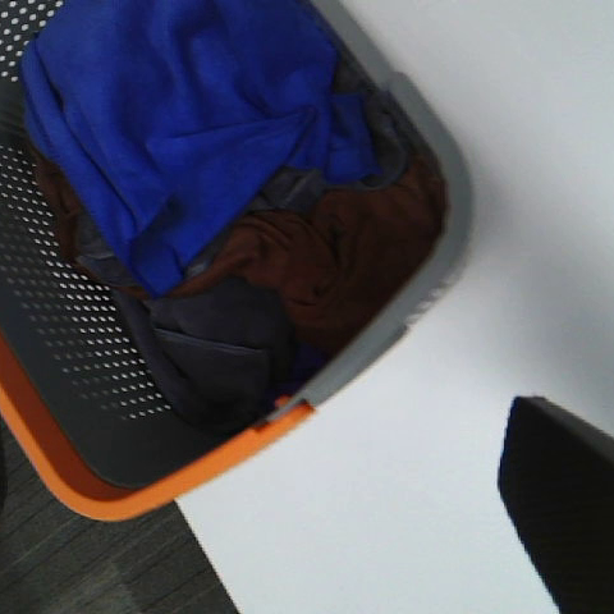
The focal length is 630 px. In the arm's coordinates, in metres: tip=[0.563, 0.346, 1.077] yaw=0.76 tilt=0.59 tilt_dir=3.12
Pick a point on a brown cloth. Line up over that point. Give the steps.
Brown cloth: at (338, 256)
Going straight down, the gripper lands at: (460, 346)
Offset right in the picture ≈ -0.074 m
Offset up in the picture ≈ 0.060 m
Picture right, in the arm's axes = (cos(yaw), sin(yaw)) = (cos(0.76), sin(0.76)) = (0.725, 0.689)
Picture up, in the arm's axes = (-sin(yaw), cos(yaw)) = (-0.689, 0.725)
Move = offset right × picture right + offset up × picture up = -0.074 × (0.725, 0.689) + 0.060 × (-0.689, 0.725) = (-0.095, -0.007) m
Target = tip + move = (0.563, 0.346) + (-0.095, -0.007) = (0.468, 0.339) m
Distance to move = √((-0.095)² + (-0.007)²) = 0.095 m
Lined up before the move (within 0.02 m)? 0.095 ≥ 0.02, so no
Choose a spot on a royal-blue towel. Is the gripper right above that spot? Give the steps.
Royal-blue towel: at (186, 122)
Going straight down, the gripper lands at: (460, 346)
Offset right in the picture ≈ -0.183 m
Offset up in the picture ≈ 0.159 m
Picture right, in the arm's axes = (cos(yaw), sin(yaw)) = (cos(0.76), sin(0.76)) = (0.725, 0.689)
Picture up, in the arm's axes = (-sin(yaw), cos(yaw)) = (-0.689, 0.725)
Move = offset right × picture right + offset up × picture up = -0.183 × (0.725, 0.689) + 0.159 × (-0.689, 0.725) = (-0.242, -0.011) m
Target = tip + move = (0.563, 0.346) + (-0.242, -0.011) = (0.321, 0.335) m
Distance to move = √((-0.242)² + (-0.011)²) = 0.242 m
Lined up (within 0.02 m)? 0.242 ≥ 0.02, so no
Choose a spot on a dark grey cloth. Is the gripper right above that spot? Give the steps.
Dark grey cloth: at (216, 338)
Going straight down, the gripper lands at: (460, 346)
Offset right in the picture ≈ -0.149 m
Offset up in the picture ≈ 0.003 m
Picture right, in the arm's axes = (cos(yaw), sin(yaw)) = (cos(0.76), sin(0.76)) = (0.725, 0.689)
Picture up, in the arm's axes = (-sin(yaw), cos(yaw)) = (-0.689, 0.725)
Move = offset right × picture right + offset up × picture up = -0.149 × (0.725, 0.689) + 0.003 × (-0.689, 0.725) = (-0.110, -0.100) m
Target = tip + move = (0.563, 0.346) + (-0.110, -0.100) = (0.453, 0.246) m
Distance to move = √((-0.110)² + (-0.100)²) = 0.149 m
Lined up (within 0.02 m)? 0.149 ≥ 0.02, so no
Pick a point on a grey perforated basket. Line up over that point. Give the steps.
Grey perforated basket: at (37, 321)
Going straight down, the gripper lands at: (460, 346)
Offset right in the picture ≈ -0.243 m
Offset up in the picture ≈ 0.014 m
Picture right, in the arm's axes = (cos(yaw), sin(yaw)) = (cos(0.76), sin(0.76)) = (0.725, 0.689)
Picture up, in the arm's axes = (-sin(yaw), cos(yaw)) = (-0.689, 0.725)
Move = offset right × picture right + offset up × picture up = -0.243 × (0.725, 0.689) + 0.014 × (-0.689, 0.725) = (-0.186, -0.157) m
Target = tip + move = (0.563, 0.346) + (-0.186, -0.157) = (0.377, 0.189) m
Distance to move = √((-0.186)² + (-0.157)²) = 0.243 m
Lined up before the move (within 0.02 m)? 0.243 ≥ 0.02, so no
